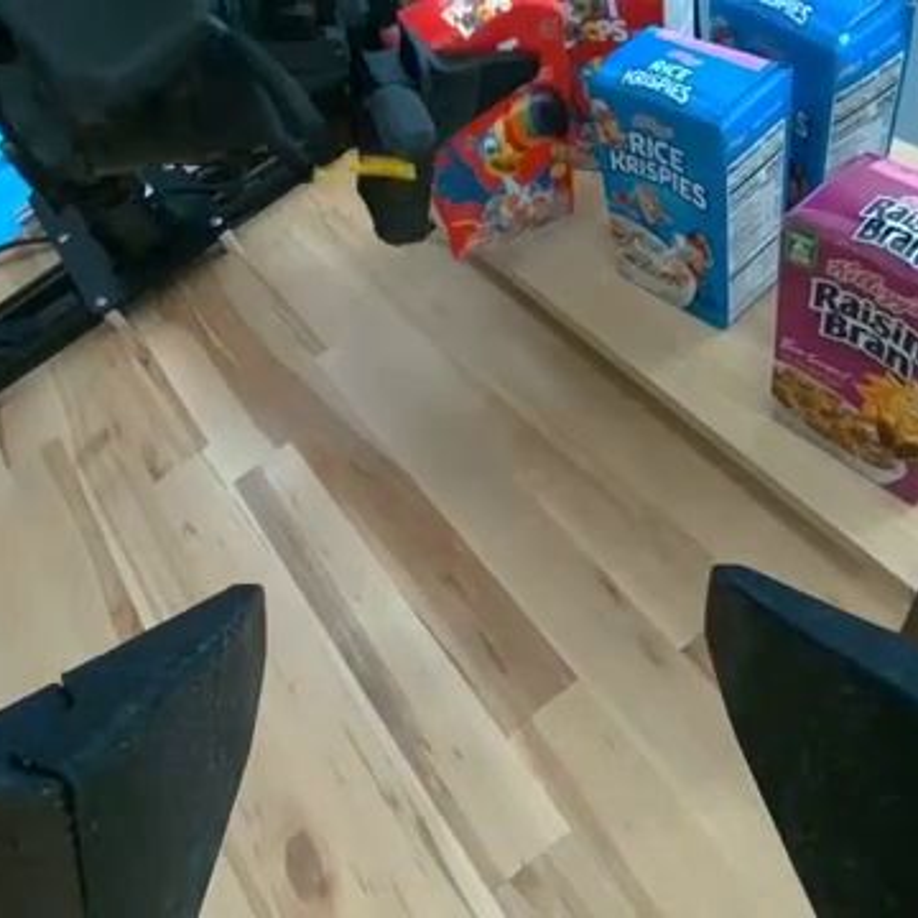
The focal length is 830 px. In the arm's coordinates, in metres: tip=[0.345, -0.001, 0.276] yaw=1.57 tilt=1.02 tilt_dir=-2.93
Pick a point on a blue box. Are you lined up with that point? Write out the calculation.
Blue box: pixel (687, 98)
Going straight down, the gripper lands at: (668, 905)
Error right in the image ≈ 0.066 m
Error up in the image ≈ 0.231 m
Image right, in the arm's axes = (cos(yaw), sin(yaw)) = (cos(1.57), sin(1.57)) = (0.001, 1.000)
Image up, in the arm's axes = (-sin(yaw), cos(yaw)) = (-1.000, 0.001)
Move = error right · image right + error up · image up = 0.066 · (0.001, 1.000) + 0.231 · (-1.000, 0.001) = (-0.231, 0.066) m
Goal = tip + move = (0.345, -0.001) + (-0.231, 0.066) = (0.114, 0.065) m
Length of the move = √((-0.231)² + 0.066²) = 0.240 m
Lined up (within 0.02 m)? 0.240 ≥ 0.02, so no
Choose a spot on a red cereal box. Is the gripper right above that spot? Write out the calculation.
Red cereal box: pixel (501, 161)
Going straight down, the gripper lands at: (668, 905)
Error right in the image ≈ -0.010 m
Error up in the image ≈ 0.294 m
Image right, in the arm's axes = (cos(yaw), sin(yaw)) = (cos(1.57), sin(1.57)) = (0.001, 1.000)
Image up, in the arm's axes = (-sin(yaw), cos(yaw)) = (-1.000, 0.001)
Move = error right · image right + error up · image up = -0.010 · (0.001, 1.000) + 0.294 · (-1.000, 0.001) = (-0.294, -0.010) m
Goal = tip + move = (0.345, -0.001) + (-0.294, -0.010) = (0.051, -0.011) m
Length of the move = √((-0.294)² + (-0.010)²) = 0.294 m
Lined up (within 0.02 m)? 0.294 ≥ 0.02, so no
